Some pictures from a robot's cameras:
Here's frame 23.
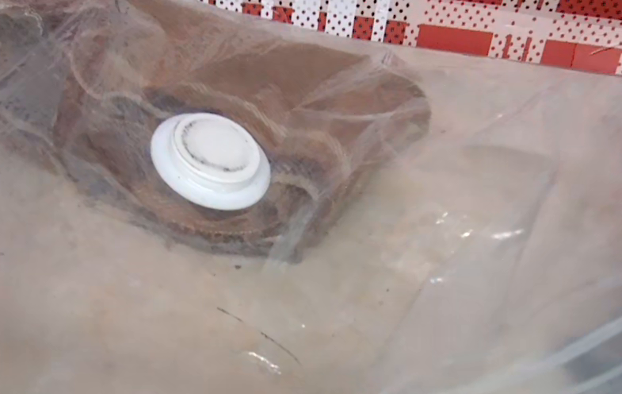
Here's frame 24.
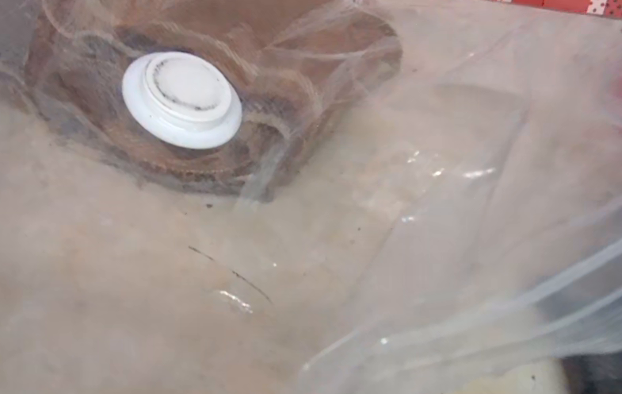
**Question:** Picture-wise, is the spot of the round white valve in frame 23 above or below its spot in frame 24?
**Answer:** below

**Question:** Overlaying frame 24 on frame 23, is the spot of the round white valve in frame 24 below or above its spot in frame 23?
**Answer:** above

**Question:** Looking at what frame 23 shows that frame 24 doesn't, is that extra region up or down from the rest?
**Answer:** up

